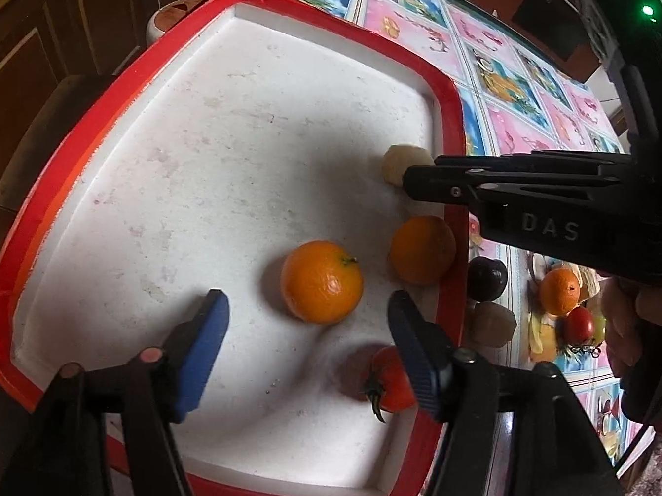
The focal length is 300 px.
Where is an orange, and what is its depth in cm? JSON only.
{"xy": [322, 281], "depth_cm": 11.0}
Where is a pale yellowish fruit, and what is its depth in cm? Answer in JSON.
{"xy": [398, 168], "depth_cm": 16.7}
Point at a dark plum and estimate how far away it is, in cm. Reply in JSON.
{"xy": [487, 279], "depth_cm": 14.8}
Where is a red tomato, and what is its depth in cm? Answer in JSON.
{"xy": [386, 380], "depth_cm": 10.5}
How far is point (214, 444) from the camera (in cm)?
9.7
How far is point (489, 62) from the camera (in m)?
0.328
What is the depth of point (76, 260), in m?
0.110
